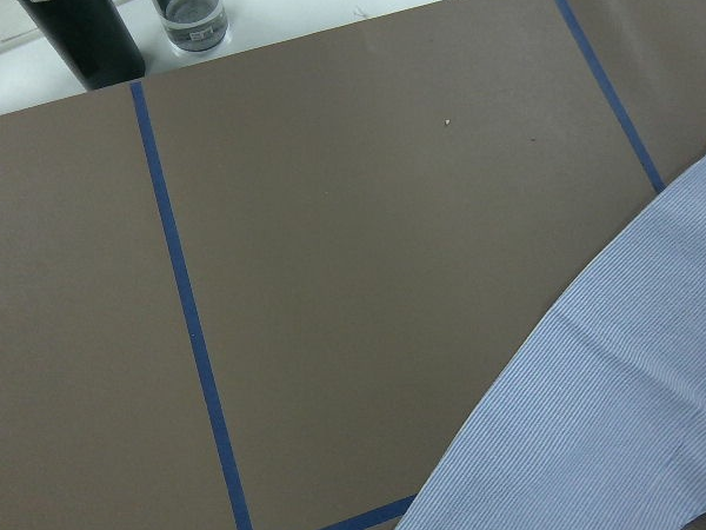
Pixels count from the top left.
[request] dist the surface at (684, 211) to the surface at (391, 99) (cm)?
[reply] ~26.5 cm
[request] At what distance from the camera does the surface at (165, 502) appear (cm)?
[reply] ~38.9 cm
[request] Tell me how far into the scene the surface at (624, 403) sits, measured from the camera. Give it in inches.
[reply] ~16.2 in
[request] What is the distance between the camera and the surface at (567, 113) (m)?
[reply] ~0.484 m
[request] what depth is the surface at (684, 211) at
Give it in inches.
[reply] ~17.8 in
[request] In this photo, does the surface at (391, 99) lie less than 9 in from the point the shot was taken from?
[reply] No
